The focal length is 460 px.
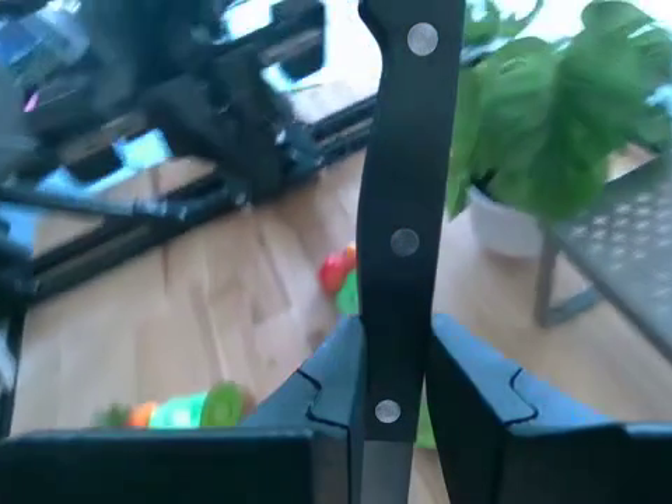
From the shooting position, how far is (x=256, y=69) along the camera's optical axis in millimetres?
265

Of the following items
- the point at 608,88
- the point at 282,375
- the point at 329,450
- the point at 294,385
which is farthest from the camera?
the point at 282,375

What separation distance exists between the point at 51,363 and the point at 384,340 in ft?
1.781

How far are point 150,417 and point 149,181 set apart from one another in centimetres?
38.7

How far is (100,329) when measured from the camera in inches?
20.68

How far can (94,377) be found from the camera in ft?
1.593

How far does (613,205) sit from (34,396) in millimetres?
572

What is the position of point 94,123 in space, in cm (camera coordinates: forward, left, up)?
(25.1, 13.1, 7.0)

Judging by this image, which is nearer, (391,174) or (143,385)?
(391,174)

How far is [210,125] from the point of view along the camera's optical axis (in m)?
0.257

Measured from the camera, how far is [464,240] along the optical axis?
46.0 cm

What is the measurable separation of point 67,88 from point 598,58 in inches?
11.37

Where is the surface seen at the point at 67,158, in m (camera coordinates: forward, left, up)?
(0.255, 0.148, 0.051)

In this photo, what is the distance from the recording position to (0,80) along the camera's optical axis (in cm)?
88.4

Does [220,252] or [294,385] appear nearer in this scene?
[294,385]

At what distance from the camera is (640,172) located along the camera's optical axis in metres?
0.280

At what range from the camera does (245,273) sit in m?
0.515

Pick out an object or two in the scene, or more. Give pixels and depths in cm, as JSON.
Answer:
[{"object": "black-handled knife", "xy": [399, 167], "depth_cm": 8.8}]
